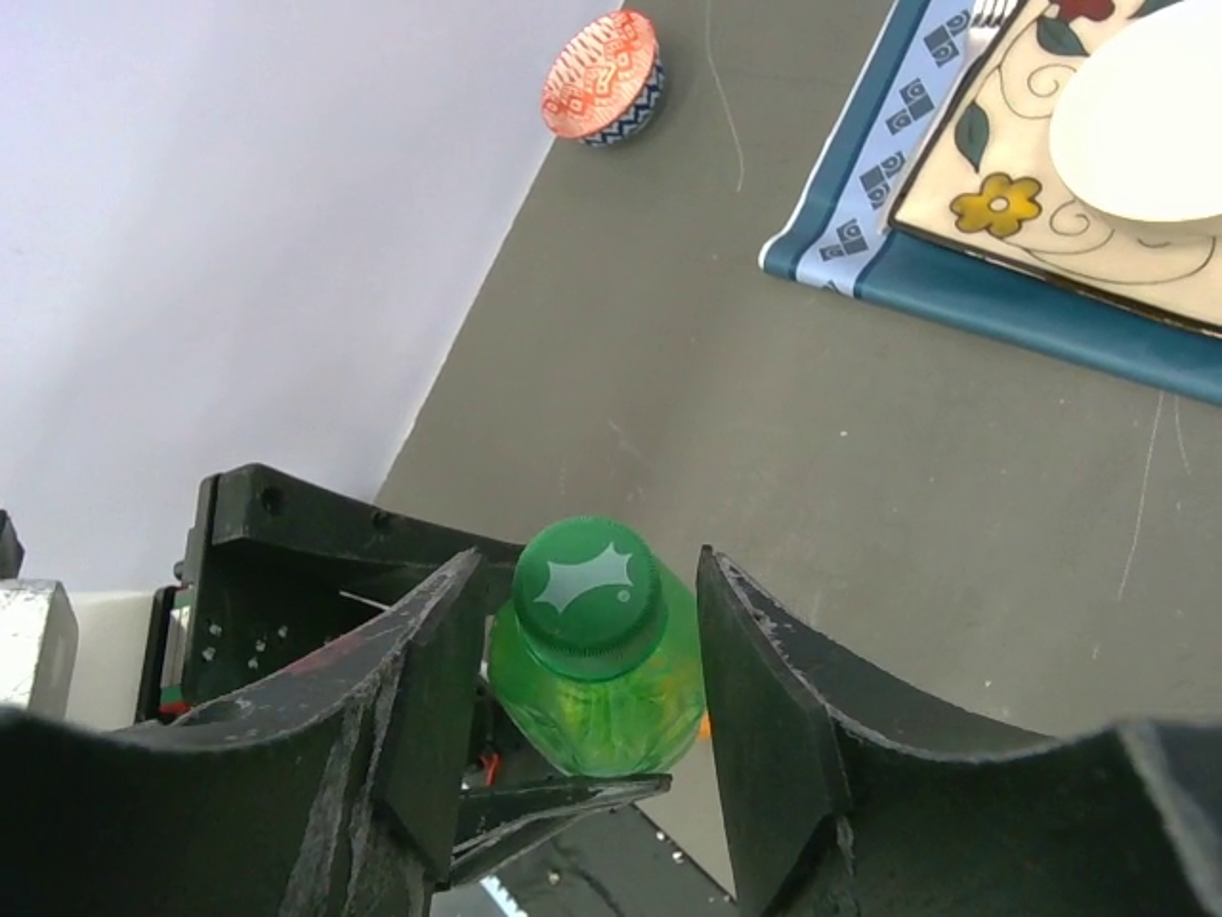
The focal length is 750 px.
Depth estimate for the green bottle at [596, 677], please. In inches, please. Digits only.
6.2
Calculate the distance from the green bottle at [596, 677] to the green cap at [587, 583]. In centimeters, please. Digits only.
2.4
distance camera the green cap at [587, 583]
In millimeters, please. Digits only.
147
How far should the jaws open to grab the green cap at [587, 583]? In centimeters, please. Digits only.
3.0
